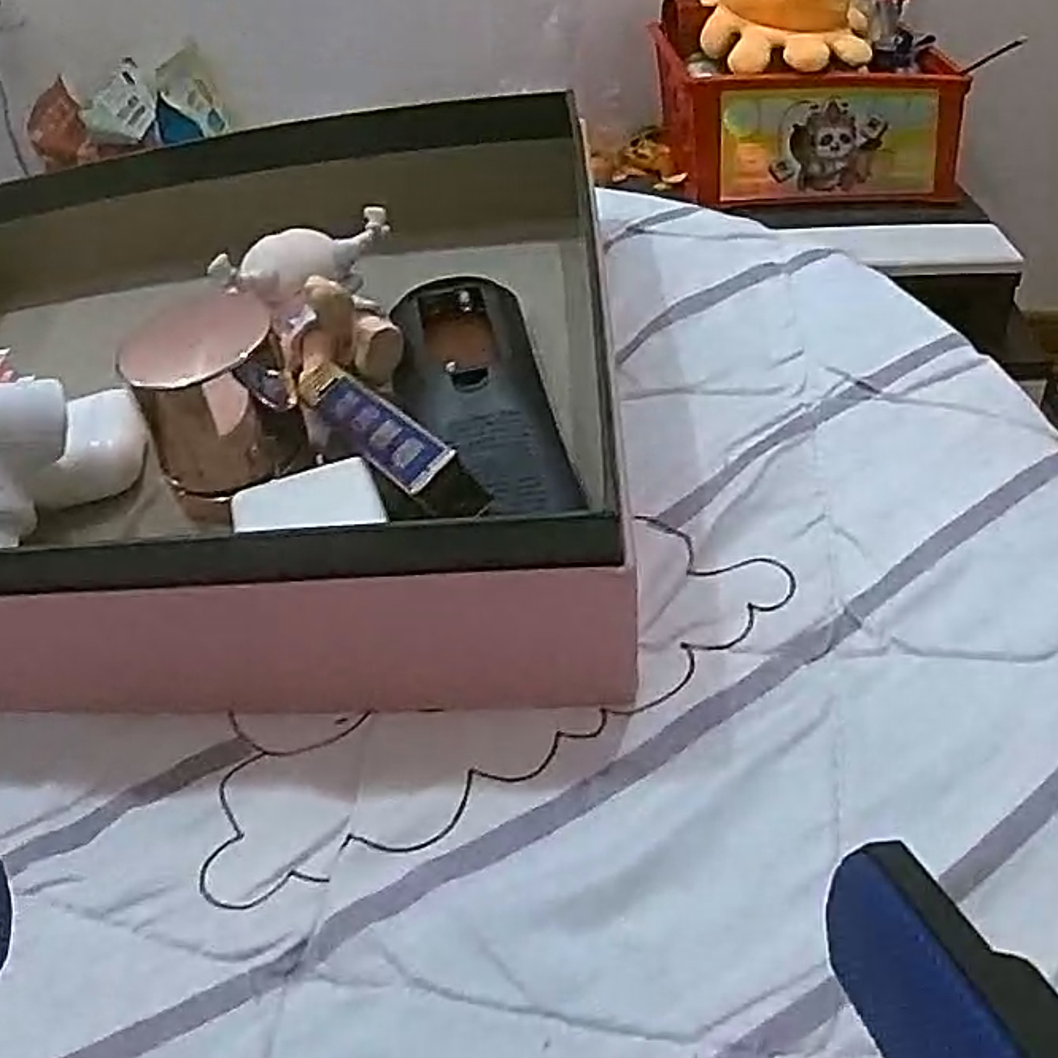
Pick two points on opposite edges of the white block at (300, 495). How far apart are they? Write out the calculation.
Real size ≈ 4.0 cm
Edge pixels: (232, 501), (379, 490)
Apparent size = √((379 - 232)² + (501 - 490)²) = 147 px
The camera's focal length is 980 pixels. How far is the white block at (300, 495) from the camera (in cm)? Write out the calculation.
Depth = focal length × real size / apparent size = 980 × 4.0 / 147 = 26.7 cm
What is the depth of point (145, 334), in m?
0.272
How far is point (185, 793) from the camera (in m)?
0.231
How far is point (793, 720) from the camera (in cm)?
21.1
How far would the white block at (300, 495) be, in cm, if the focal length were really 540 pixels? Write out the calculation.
Depth = focal length × real size / apparent size = 540 × 4.0 / 147 = 14.7 cm
